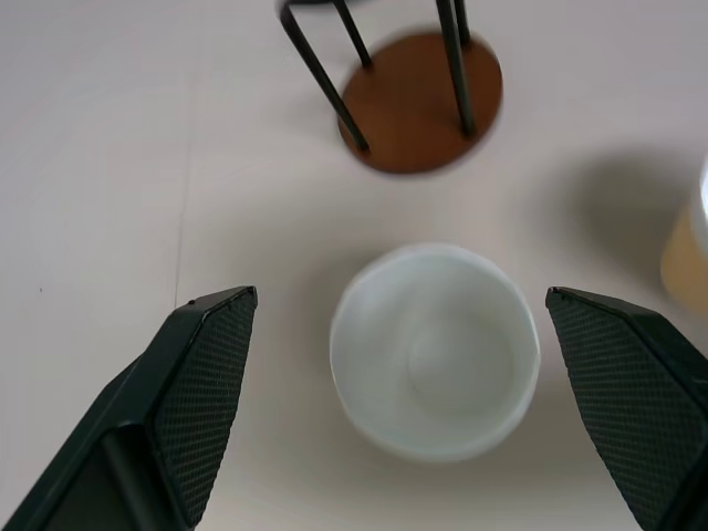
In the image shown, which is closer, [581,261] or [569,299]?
[569,299]

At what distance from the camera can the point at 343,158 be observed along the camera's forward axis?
29.1 centimetres

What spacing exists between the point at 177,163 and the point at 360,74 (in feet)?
0.52

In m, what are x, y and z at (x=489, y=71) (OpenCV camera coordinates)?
(0.082, -0.120, 0.264)

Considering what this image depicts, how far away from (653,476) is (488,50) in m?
0.26

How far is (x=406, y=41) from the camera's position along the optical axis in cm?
28.8

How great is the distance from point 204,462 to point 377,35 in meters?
0.30

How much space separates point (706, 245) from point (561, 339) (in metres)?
0.09

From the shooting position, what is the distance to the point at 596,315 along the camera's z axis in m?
0.08

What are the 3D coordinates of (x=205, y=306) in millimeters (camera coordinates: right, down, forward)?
(-28, 7, 81)

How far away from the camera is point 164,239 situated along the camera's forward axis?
328mm

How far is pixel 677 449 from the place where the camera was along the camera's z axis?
63 mm

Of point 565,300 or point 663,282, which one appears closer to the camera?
point 565,300

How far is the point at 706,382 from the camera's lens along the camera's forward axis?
2.43 inches

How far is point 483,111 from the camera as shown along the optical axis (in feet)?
0.85

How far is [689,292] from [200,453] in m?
0.19

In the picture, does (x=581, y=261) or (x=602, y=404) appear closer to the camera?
(x=602, y=404)

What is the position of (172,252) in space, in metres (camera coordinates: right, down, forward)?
(-0.135, -0.011, 0.322)

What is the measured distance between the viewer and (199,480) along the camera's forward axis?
71mm

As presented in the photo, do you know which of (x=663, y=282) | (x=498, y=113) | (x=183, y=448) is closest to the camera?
(x=183, y=448)

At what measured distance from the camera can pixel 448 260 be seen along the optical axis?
168 mm

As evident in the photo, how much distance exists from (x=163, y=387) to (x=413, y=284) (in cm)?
13.7

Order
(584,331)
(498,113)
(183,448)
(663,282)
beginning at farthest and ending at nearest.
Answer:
1. (498,113)
2. (663,282)
3. (584,331)
4. (183,448)
